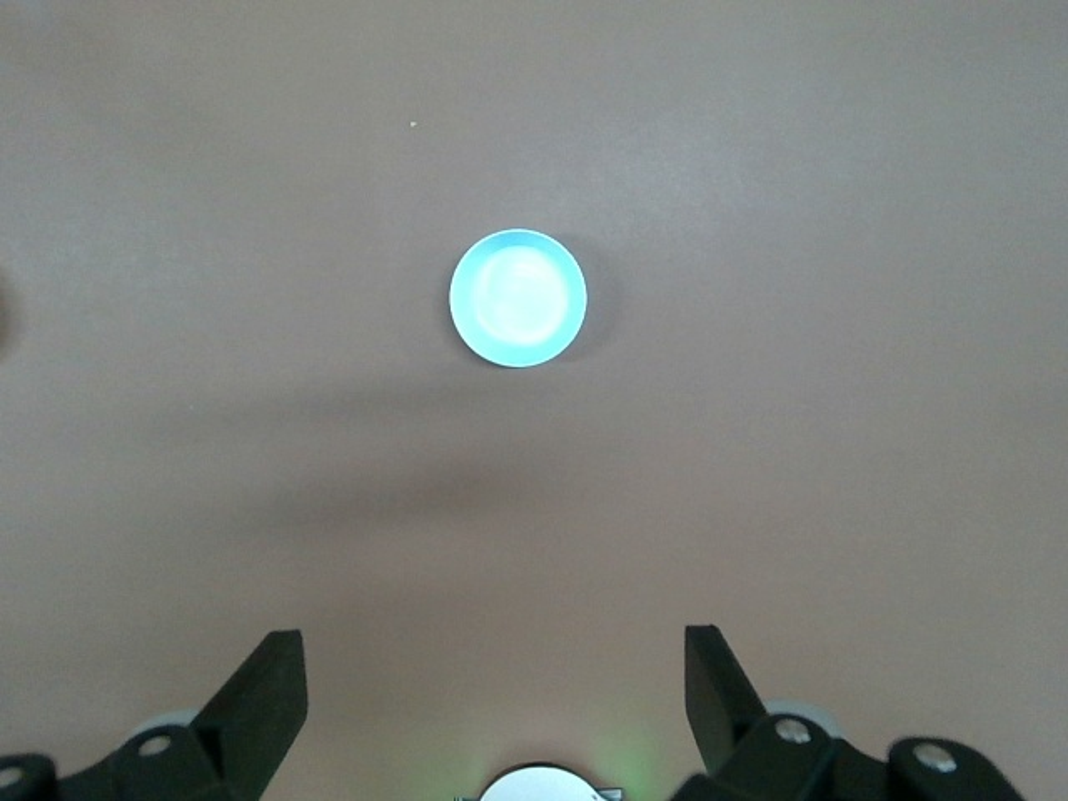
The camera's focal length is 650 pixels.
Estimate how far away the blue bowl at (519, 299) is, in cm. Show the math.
True size ~ 12.2 cm
Edges: (449, 298), (588, 298)
Apparent size = 588 - 449 = 139 px
Depth = focal length * true size / apparent size = 650 * 12.2 / 139 = 57.1 cm
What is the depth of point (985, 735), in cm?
68.9
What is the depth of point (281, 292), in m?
0.604
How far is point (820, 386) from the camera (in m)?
0.614
